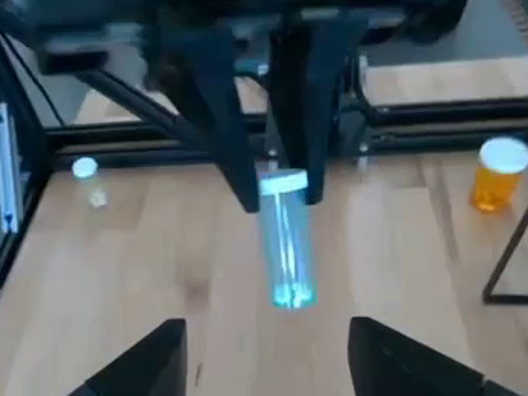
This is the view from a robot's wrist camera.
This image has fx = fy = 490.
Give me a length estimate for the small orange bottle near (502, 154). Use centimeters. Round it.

About 8 cm.

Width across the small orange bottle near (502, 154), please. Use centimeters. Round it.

About 4 cm.

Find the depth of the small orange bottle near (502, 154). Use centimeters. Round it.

About 48 cm.

